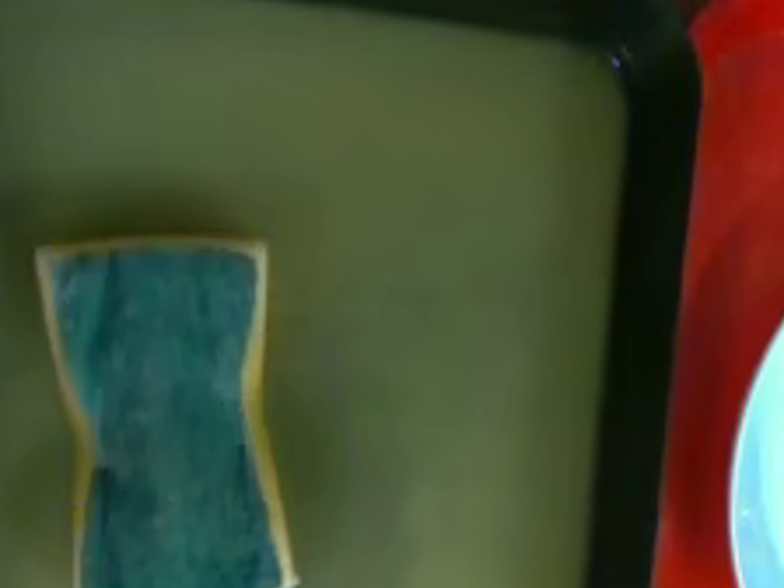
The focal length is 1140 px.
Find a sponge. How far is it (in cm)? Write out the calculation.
Pixel: (155, 302)
Edge pixels: (74, 433), (262, 415)
Span in pixels = √((262 − 74)² + (433 − 415)²) = 189 px
Physical span ≈ 4.5 cm
Depth = focal length × physical span ÷ span in pixels = 1140 × 4.5 ÷ 189 = 27.1 cm
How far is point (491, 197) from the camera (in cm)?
31.5
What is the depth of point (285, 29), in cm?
29.5
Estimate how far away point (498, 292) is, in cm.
32.0
